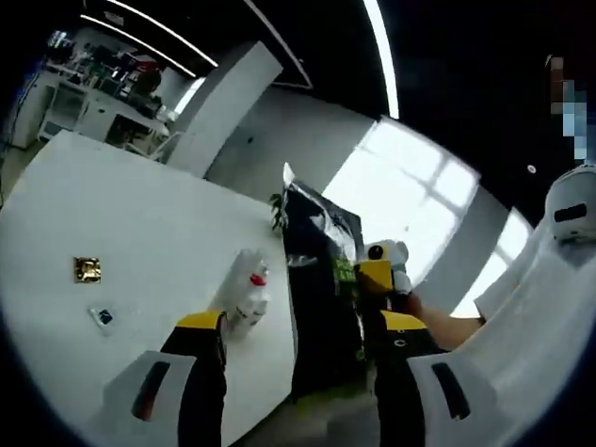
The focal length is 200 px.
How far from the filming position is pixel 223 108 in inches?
95.90

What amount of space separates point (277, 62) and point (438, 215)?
3.269m

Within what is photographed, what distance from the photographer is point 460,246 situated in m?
1.874

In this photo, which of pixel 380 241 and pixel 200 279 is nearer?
pixel 380 241

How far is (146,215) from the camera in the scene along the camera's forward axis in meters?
0.478

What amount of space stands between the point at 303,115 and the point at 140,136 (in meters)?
2.773

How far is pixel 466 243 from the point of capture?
184.2 centimetres

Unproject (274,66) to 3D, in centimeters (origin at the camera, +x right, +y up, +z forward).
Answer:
(-38.4, 249.4, 243.0)

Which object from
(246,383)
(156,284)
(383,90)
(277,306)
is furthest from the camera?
(383,90)

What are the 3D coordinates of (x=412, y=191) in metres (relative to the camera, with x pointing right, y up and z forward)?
(1.485, 0.415, 2.257)

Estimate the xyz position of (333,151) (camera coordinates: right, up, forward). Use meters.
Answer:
(0.520, 1.045, 2.755)

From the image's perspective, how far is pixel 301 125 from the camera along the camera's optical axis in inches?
118.80

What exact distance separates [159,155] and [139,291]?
197.8cm

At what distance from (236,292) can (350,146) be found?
2.787 metres

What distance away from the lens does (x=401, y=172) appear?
7.709 ft

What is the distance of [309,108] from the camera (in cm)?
302.5

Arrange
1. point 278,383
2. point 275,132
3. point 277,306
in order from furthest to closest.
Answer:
point 275,132 > point 277,306 > point 278,383

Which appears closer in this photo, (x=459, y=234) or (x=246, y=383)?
(x=246, y=383)

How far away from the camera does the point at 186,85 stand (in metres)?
4.056

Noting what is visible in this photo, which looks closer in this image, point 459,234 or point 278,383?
point 278,383

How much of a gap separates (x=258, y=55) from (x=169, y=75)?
361.7 cm

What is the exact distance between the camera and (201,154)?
2691 millimetres

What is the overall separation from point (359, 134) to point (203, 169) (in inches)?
97.81
